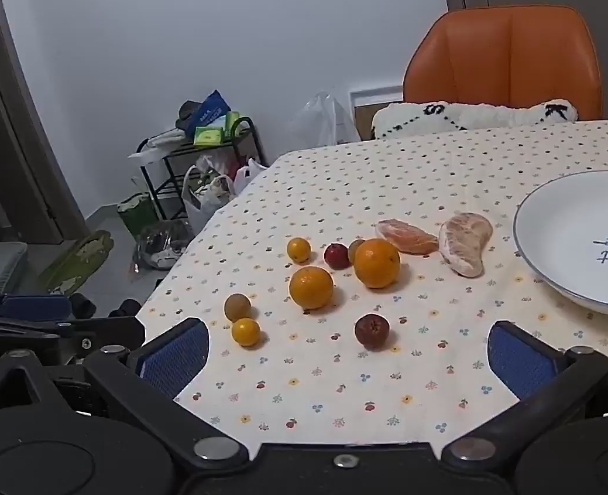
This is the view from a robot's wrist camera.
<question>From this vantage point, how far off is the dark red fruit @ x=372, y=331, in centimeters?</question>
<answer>About 32.4 centimeters</answer>
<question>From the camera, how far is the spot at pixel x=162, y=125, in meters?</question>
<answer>About 2.274 meters</answer>
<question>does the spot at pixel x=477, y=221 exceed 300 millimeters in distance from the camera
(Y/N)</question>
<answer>Y</answer>
